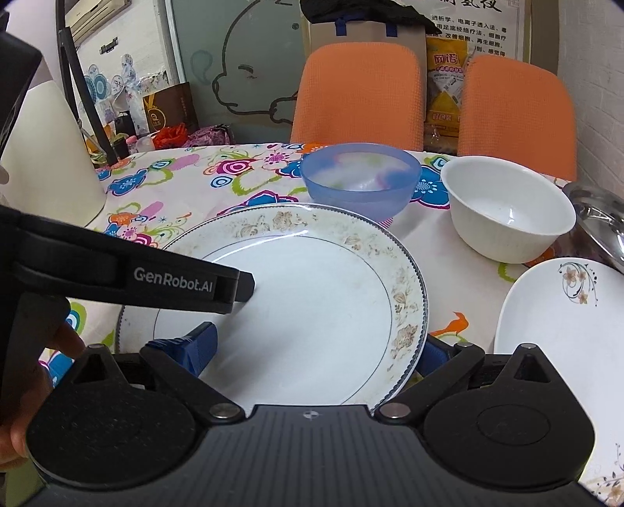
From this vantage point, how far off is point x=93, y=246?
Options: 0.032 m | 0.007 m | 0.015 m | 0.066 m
0.066 m
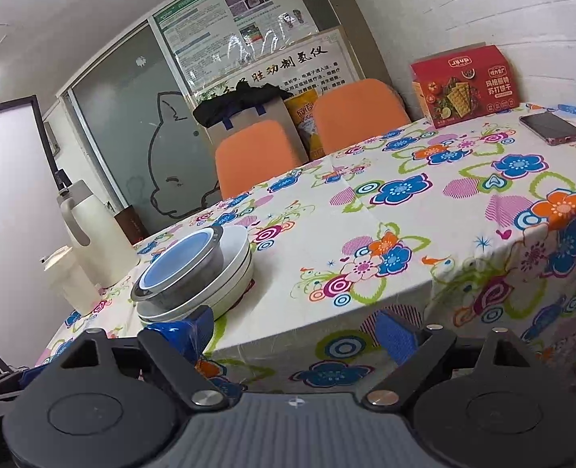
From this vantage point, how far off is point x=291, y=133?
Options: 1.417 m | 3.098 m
1.417 m
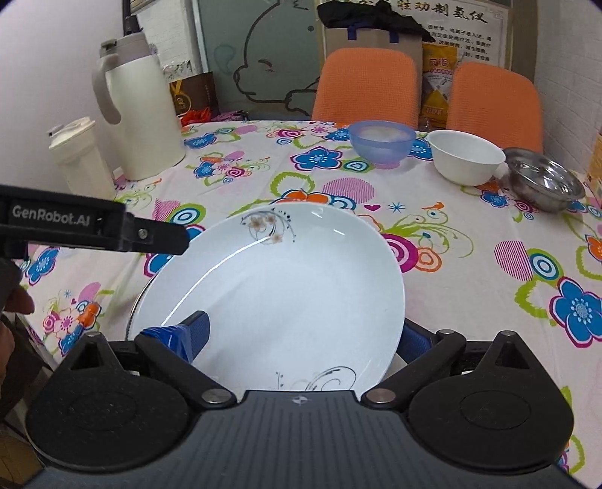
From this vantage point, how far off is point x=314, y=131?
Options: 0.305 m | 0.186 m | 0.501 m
0.501 m
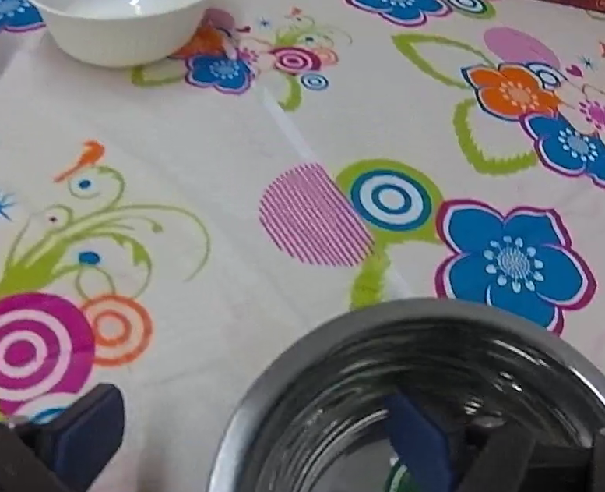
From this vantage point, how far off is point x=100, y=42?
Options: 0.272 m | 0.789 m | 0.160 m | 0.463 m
0.272 m
